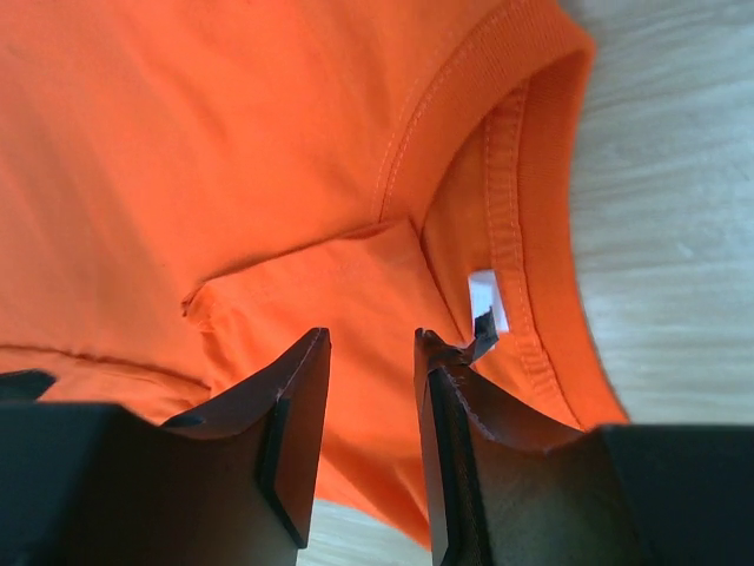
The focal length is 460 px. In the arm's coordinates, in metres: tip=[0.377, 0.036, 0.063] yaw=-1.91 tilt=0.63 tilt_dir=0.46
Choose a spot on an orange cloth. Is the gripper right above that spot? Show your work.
Orange cloth: pixel (284, 168)
Going straight down, the gripper lands at: (423, 284)
Offset right in the image ≈ -0.064 m
Offset up in the image ≈ 0.040 m
Image right, in the arm's axes = (cos(yaw), sin(yaw)) = (cos(-1.91), sin(-1.91)) = (-0.333, -0.943)
Image up, in the arm's axes = (-sin(yaw), cos(yaw)) = (0.943, -0.333)
Move = offset right · image right + offset up · image up = -0.064 · (-0.333, -0.943) + 0.040 · (0.943, -0.333) = (0.059, 0.047) m
Goal = tip + move = (0.377, 0.036) + (0.059, 0.047) = (0.436, 0.083) m
Distance to move = √(0.059² + 0.047²) = 0.075 m
Lined up (within 0.02 m)? 0.075 ≥ 0.02, so no
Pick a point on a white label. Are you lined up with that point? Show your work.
White label: pixel (483, 282)
Going straight down, the gripper lands at: (423, 284)
Offset right in the image ≈ 0.023 m
Offset up in the image ≈ 0.006 m
Image right, in the arm's axes = (cos(yaw), sin(yaw)) = (cos(-1.91), sin(-1.91)) = (-0.333, -0.943)
Image up, in the arm's axes = (-sin(yaw), cos(yaw)) = (0.943, -0.333)
Move = offset right · image right + offset up · image up = 0.023 · (-0.333, -0.943) + 0.006 · (0.943, -0.333) = (-0.002, -0.024) m
Goal = tip + move = (0.377, 0.036) + (-0.002, -0.024) = (0.375, 0.012) m
Distance to move = √((-0.002)² + (-0.024)²) = 0.024 m
Lined up (within 0.02 m)? 0.024 ≥ 0.02, so no
